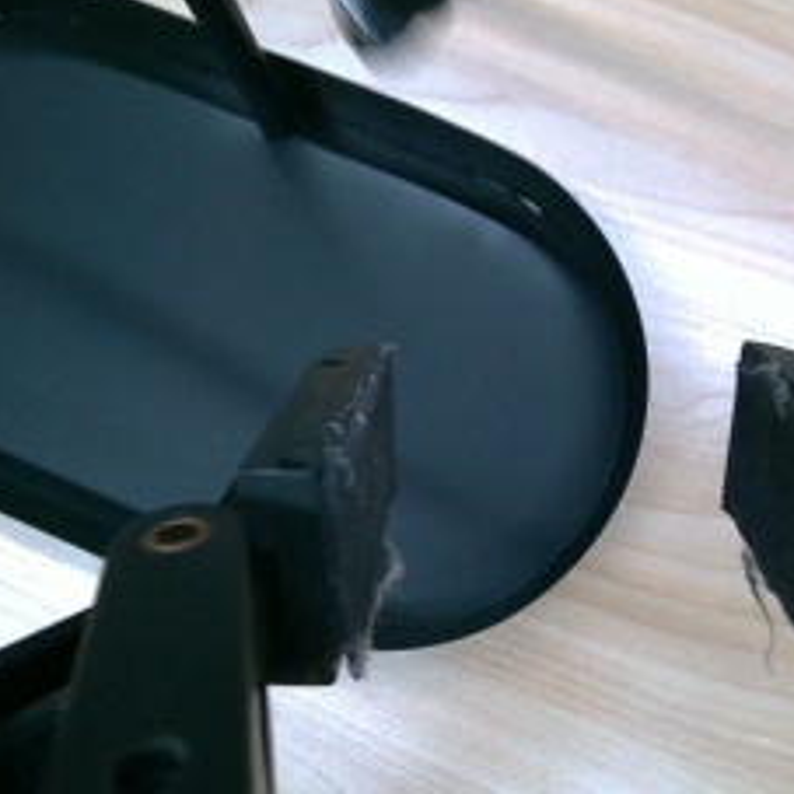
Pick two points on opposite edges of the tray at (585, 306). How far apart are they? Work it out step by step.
Real size ~ 16.1 cm
Edge pixels: (84, 549), (272, 59)
Size in the image = sqrt((272 - 84)**2 + (549 - 59)**2) = 525 px
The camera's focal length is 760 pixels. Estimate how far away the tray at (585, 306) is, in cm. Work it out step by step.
Depth = focal length * real size / size in the image = 760 * 16.1 / 525 = 23.3 cm
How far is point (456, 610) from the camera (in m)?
0.233
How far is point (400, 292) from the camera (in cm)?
24.9
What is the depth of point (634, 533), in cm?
23.9
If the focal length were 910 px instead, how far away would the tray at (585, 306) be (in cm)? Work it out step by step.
Depth = focal length * real size / size in the image = 910 * 16.1 / 525 = 27.9 cm
